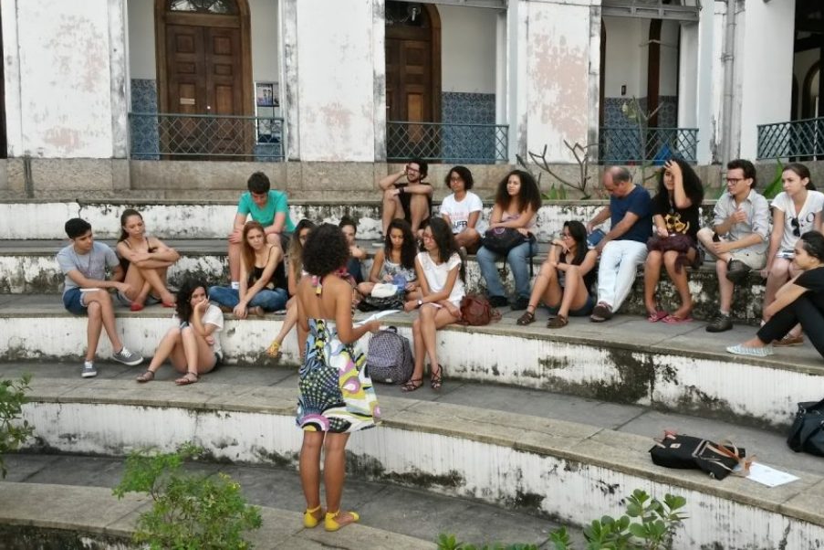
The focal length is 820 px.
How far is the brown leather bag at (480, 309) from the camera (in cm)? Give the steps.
Endpoints: (459, 315), (501, 315)
Actual size ≈ 33.3 cm
Size in pixels = 501 − 459 = 42 px
Depth = focal length × actual size / size in pixels = 820 × 33.3 / 42 = 650.1 cm
